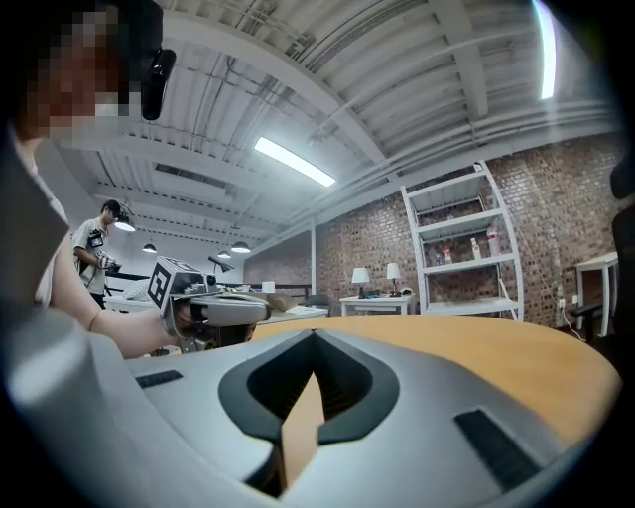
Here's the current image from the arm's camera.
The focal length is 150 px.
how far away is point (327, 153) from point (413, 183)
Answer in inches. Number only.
57
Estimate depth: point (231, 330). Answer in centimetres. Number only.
19
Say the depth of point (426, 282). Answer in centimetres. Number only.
166
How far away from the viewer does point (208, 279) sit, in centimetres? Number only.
22
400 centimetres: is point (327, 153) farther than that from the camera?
Nope
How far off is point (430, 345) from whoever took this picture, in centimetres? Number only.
29
